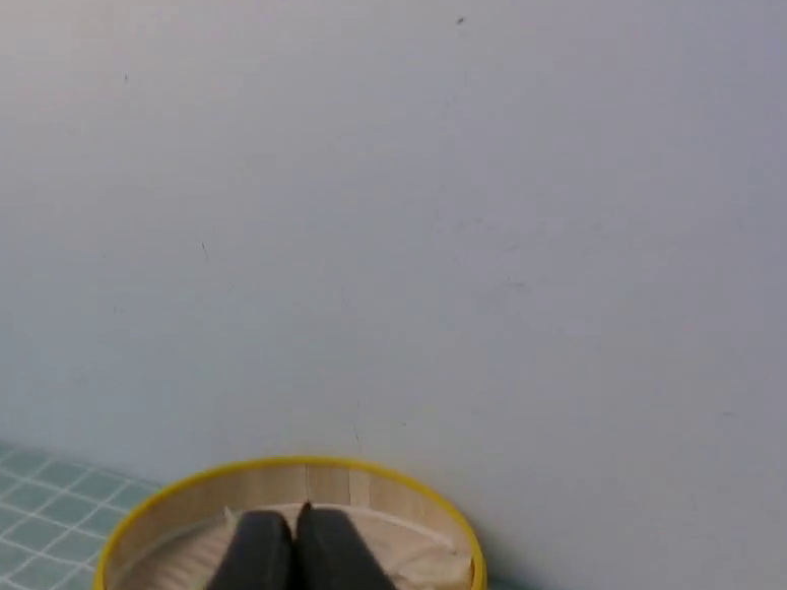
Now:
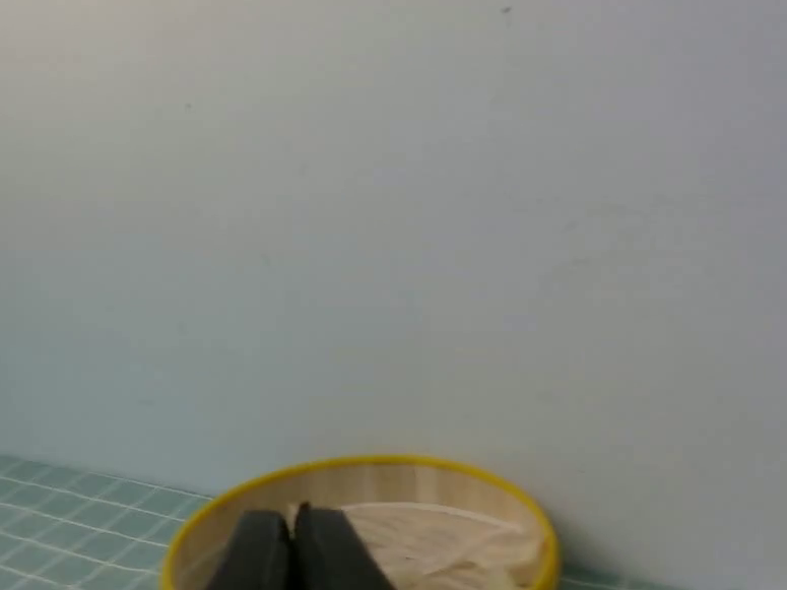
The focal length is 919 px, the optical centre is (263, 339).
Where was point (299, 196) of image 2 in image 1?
[251, 197]
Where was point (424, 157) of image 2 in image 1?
[381, 173]
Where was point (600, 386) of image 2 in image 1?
[539, 411]
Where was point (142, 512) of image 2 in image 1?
[77, 496]
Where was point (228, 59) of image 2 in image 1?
[185, 50]
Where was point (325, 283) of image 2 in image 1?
[273, 287]
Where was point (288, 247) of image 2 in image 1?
[238, 247]
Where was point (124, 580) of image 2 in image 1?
[57, 572]
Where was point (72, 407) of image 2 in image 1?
[7, 383]
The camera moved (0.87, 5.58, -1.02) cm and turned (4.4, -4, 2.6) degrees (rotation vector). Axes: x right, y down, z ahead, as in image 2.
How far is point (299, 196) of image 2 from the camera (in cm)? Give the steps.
Same point in image 1: (251, 197)
Lens distortion: small
Without the rotation = (251, 197) rotated by (-4.4, 4, -2.6) degrees = (310, 268)
Parallax in y = 268 - 196 = 72 px
Pixels from centre = 268 - 339 = -71 px
Depth = (focal length * move down - pixels from centre * move ahead) / parallax = (919 * 5.58 - (-71) * (-1.02)) / 72 = (5128.02 - 72.42) / 72 = 5055.6 / 72 = 70.2 cm
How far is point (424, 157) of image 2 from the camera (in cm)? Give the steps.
Same point in image 1: (381, 173)
Lens distortion: small
Without the rotation = (381, 173) rotated by (-4.4, 4, -2.6) degrees = (439, 237)
Parallax in y = 237 - 157 = 80 px
Pixels from centre = 237 - 339 = -102 px
Depth = (focal length * move down - pixels from centre * move ahead) / parallax = (919 * 5.58 - (-102) * (-1.02)) / 80 = (5128.02 - 104.04) / 80 = 5023.98 / 80 = 62.8 cm
